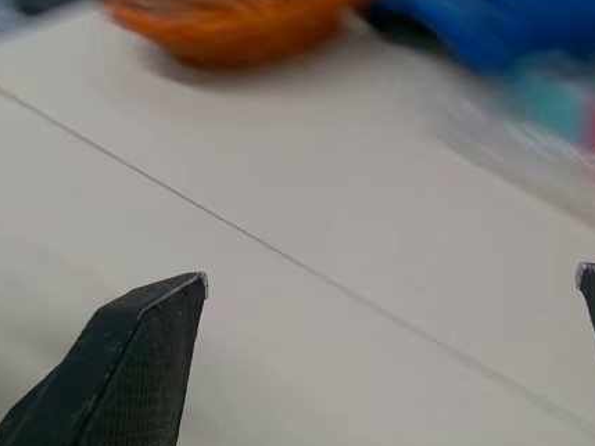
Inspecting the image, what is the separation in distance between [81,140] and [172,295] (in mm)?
448

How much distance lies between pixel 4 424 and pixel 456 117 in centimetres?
43.6

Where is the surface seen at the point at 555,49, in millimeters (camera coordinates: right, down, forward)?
(201, -136, 403)

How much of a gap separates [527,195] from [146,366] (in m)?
0.34

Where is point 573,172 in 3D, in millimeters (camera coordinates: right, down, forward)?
(197, -36, 368)

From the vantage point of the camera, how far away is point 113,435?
0.07 m

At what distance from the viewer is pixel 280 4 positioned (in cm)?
48.7

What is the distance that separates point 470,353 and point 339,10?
358 mm

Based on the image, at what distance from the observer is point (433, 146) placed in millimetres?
421

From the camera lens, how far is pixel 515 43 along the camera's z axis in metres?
0.41

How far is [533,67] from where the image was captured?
417mm

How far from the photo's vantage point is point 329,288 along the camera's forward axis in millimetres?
325

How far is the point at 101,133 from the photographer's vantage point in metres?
0.50

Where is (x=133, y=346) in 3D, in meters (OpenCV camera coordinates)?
(-0.021, 0.016, 0.072)

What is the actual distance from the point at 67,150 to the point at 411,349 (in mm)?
351

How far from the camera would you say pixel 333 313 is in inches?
12.26

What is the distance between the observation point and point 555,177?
1.209 ft
